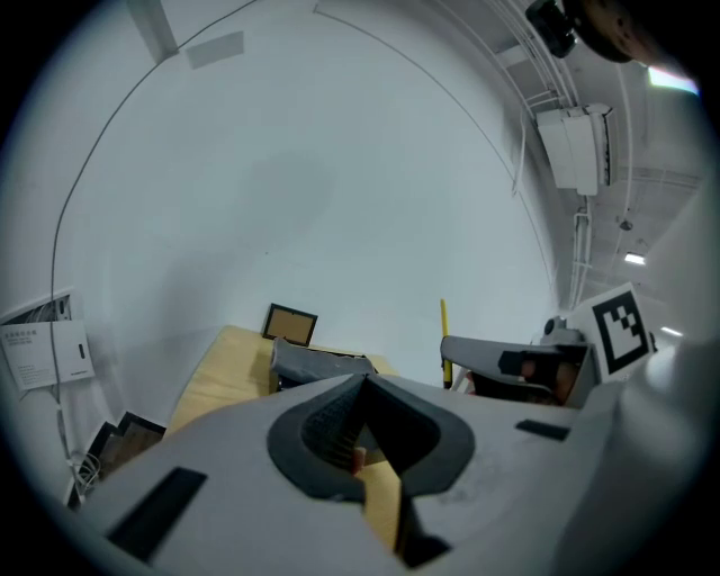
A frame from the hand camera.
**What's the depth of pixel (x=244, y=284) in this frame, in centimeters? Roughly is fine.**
Its depth is about 44 cm.

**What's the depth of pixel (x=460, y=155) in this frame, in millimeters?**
662 mm.

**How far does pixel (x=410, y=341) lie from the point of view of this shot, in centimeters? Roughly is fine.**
It's about 74 cm away.

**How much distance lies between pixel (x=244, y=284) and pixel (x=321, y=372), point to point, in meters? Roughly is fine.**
The distance is about 0.34 m.

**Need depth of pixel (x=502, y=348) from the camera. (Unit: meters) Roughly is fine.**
Somewhere near 0.11 m.

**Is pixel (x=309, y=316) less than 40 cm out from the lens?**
no

